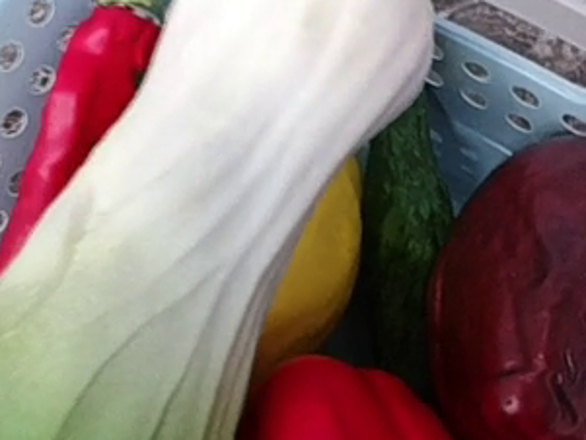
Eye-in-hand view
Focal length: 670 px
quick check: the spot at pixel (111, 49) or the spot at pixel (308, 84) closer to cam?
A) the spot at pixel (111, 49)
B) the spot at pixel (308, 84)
B
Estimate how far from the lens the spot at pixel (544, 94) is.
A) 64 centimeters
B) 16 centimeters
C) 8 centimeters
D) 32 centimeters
B
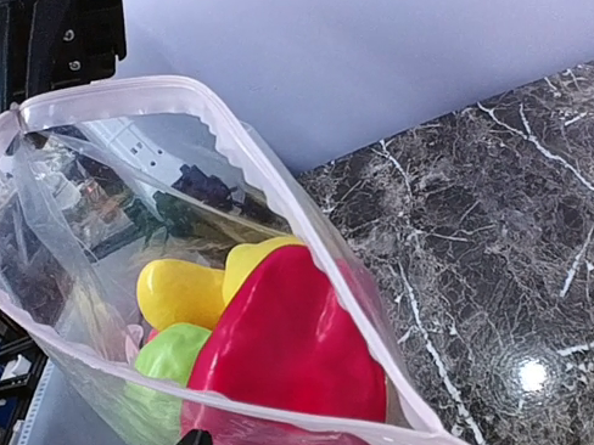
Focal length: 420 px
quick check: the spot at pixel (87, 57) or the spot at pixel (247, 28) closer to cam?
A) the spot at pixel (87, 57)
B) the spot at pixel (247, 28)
A
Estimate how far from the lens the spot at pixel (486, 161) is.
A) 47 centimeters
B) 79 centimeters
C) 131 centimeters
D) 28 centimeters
A
